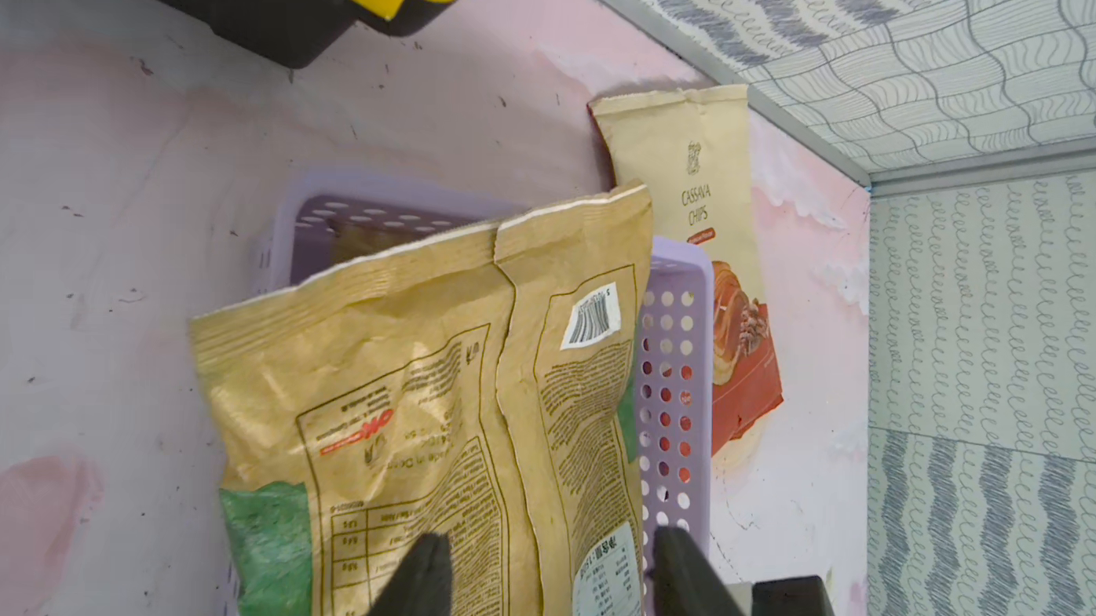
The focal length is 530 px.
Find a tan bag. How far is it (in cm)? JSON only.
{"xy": [674, 133], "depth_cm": 42.8}
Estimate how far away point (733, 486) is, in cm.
49.1
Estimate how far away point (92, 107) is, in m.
0.211
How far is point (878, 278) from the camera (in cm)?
80.6
